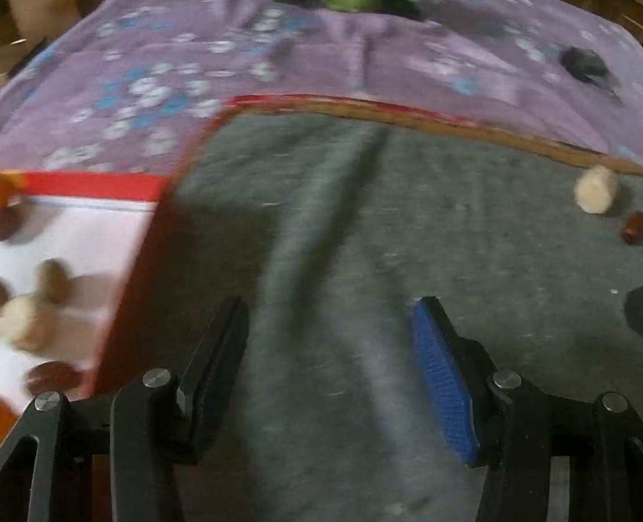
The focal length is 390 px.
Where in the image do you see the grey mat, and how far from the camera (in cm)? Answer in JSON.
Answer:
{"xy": [334, 255], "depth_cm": 20.3}

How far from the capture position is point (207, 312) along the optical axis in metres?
0.182

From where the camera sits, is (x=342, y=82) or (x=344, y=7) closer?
(x=342, y=82)

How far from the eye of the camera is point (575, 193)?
230mm

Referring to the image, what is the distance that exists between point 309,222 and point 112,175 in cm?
11.5

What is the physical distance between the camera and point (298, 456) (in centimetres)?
15.0

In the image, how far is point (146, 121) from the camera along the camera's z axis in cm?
26.6

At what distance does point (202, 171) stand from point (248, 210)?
0.045 m

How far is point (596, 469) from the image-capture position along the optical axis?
0.053 m

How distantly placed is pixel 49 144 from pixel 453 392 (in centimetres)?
33.7

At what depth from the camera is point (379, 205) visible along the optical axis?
0.729 ft

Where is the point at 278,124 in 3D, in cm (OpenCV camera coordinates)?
(-3.0, -9.2, 24.8)

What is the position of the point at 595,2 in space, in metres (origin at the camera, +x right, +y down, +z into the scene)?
(1.012, -0.907, 0.896)

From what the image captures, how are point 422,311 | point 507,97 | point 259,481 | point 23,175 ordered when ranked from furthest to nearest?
point 507,97 > point 23,175 > point 259,481 > point 422,311

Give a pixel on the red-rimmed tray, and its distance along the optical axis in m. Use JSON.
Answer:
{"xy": [134, 255], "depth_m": 0.161}

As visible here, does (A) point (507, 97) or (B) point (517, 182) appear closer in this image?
(B) point (517, 182)

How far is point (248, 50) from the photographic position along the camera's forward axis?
319 millimetres

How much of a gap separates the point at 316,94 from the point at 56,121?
23.7cm

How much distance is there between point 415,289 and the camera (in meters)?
0.195
